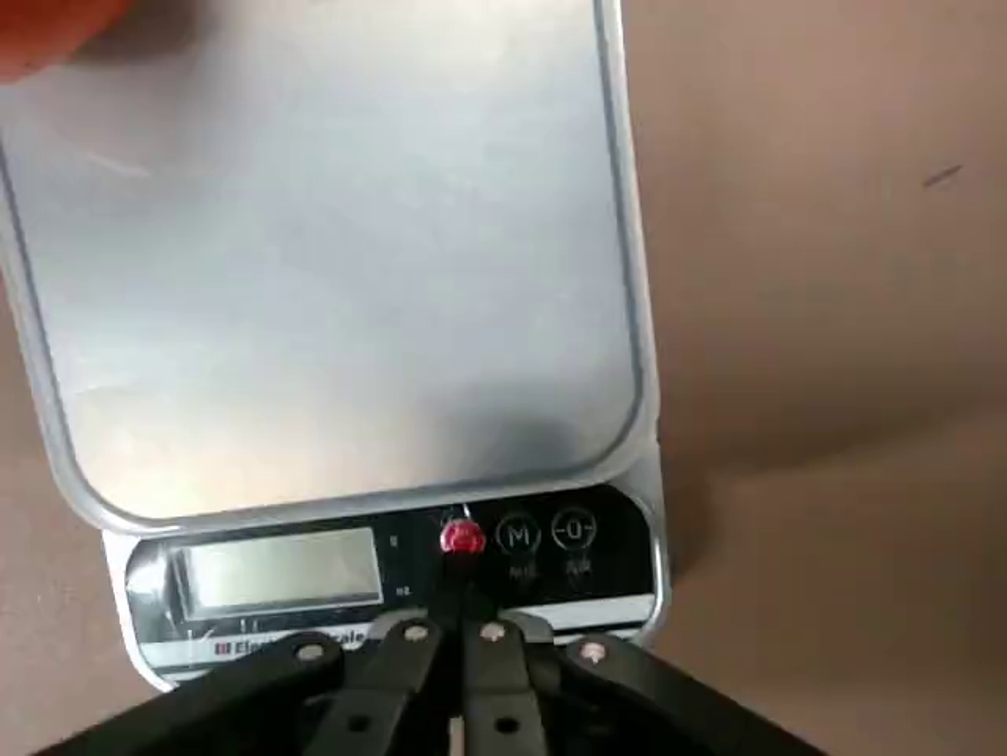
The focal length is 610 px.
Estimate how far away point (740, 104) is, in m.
0.166
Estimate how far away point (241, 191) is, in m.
0.136
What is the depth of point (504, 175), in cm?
13.5
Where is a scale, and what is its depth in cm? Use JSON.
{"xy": [326, 271], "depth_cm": 13.8}
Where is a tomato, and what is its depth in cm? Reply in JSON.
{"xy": [40, 30], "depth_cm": 10.6}
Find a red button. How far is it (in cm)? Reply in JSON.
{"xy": [463, 536], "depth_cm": 16.1}
